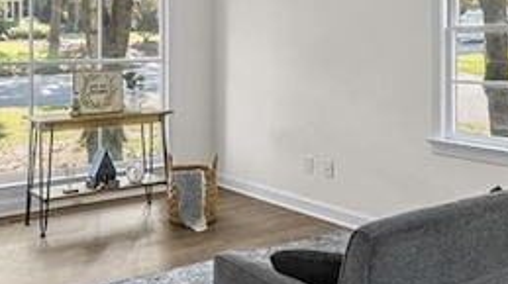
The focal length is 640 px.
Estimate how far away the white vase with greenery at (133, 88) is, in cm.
535.7
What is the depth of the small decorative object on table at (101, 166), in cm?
472.7
